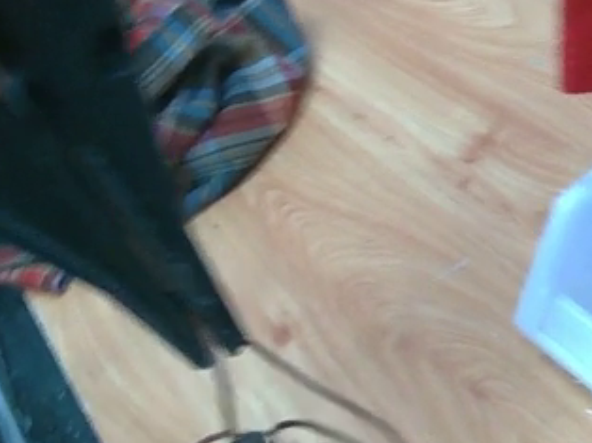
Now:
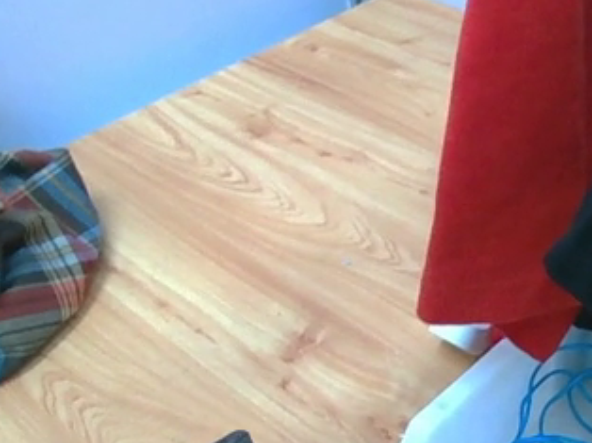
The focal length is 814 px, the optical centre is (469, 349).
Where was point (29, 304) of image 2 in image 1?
[243, 121]
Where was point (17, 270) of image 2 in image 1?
[232, 90]
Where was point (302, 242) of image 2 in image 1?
[490, 45]
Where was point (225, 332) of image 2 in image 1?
[412, 138]
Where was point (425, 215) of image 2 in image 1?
out of view
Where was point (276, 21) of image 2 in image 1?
out of view
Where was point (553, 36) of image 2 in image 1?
out of view
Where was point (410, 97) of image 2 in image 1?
out of view
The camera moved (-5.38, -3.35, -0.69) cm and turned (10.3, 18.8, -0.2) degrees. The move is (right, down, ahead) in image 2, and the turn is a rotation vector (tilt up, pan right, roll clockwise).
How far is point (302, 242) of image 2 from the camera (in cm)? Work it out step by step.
In image 1: (490, 45)
Lens distortion: small
Corrected for the turn = (490, 45) rotated by (-10.3, -18.8, 0.2) degrees = (221, 194)
Parallax in x = 221 − 302 = -81 px
Pixels from centre = 221 − 469 = -248 px
Depth = (focal length × move right − pixels from centre × move ahead) ÷ parallax = (814 × (-5.38) − (-248) × (-0.69)) ÷ (-81) = (-4379.32 − 171.12) ÷ (-81) = -4550.44 ÷ (-81) = 56.2 cm
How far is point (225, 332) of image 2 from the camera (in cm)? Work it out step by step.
In image 1: (412, 138)
Lens distortion: small
Corrected for the turn = (412, 138) rotated by (-10.3, -18.8, 0.2) degrees = (133, 279)
Parallax in x = 133 − 225 = -92 px
Pixels from centre = 133 − 469 = -336 px
Depth = (focal length × move right − pixels from centre × move ahead) ÷ parallax = (814 × (-5.38) − (-336) × (-0.69)) ÷ (-92) = (-4379.32 − 231.84) ÷ (-92) = -4611.16 ÷ (-92) = 50.1 cm
